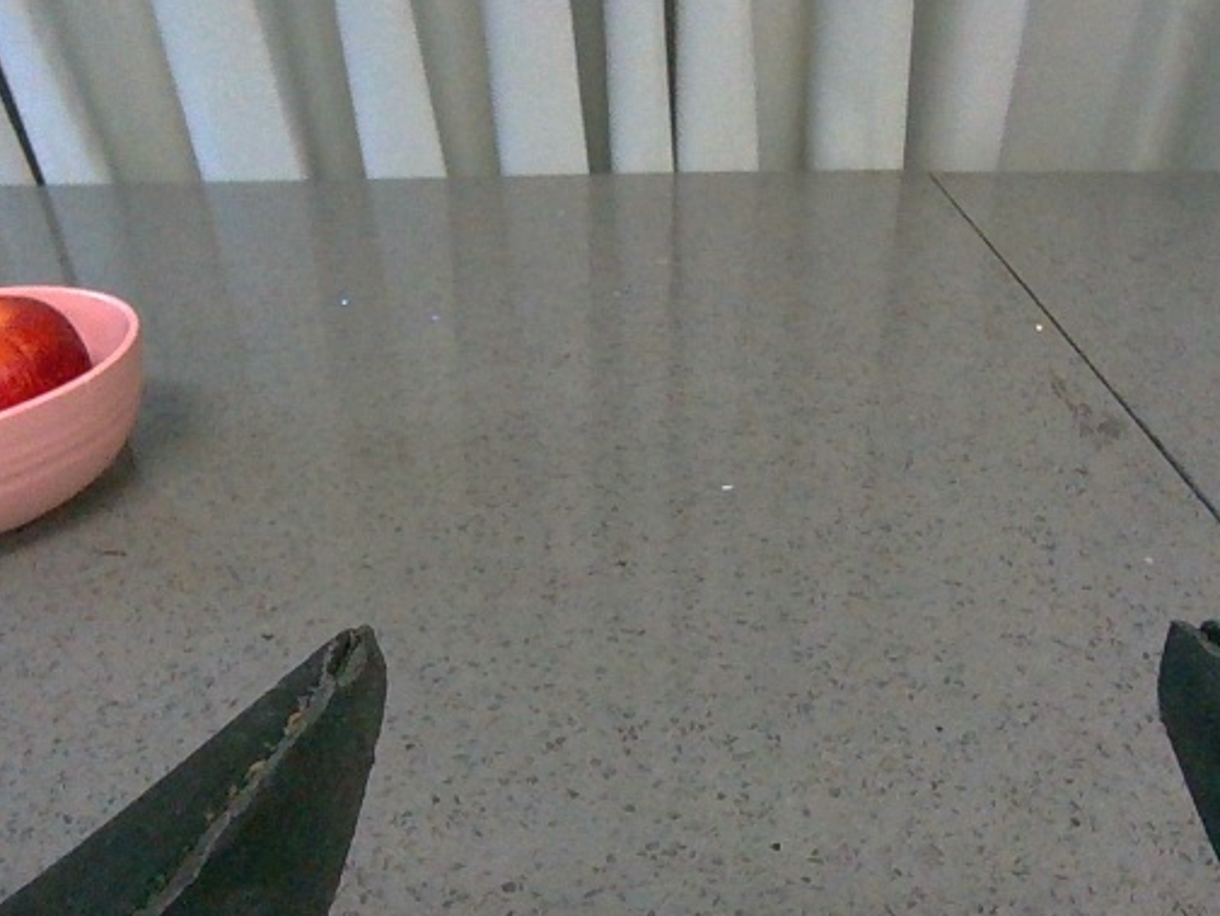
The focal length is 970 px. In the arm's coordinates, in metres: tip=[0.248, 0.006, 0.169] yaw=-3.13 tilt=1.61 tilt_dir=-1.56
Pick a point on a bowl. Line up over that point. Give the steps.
Bowl: at (1, 467)
Spot straight below the gripper: below the image
Offset right in the image: about -0.219 m
Offset up in the image: about 0.180 m
Image right, in the arm's axes = (cos(yaw), sin(yaw)) = (cos(-3.13), sin(-3.13)) = (-1.000, -0.012)
Image up, in the arm's axes = (-sin(yaw), cos(yaw)) = (0.012, -1.000)
Move = offset right * image right + offset up * image up = -0.219 * (-1.000, -0.012) + 0.180 * (0.012, -1.000) = (0.221, -0.177) m
Goal = tip + move = (0.248, 0.006) + (0.221, -0.177) = (0.469, -0.171) m
Distance to move = sqrt(0.221^2 + (-0.177)^2) = 0.283 m
Already lined up (within 0.02 m)? 0.283 >= 0.02, so no
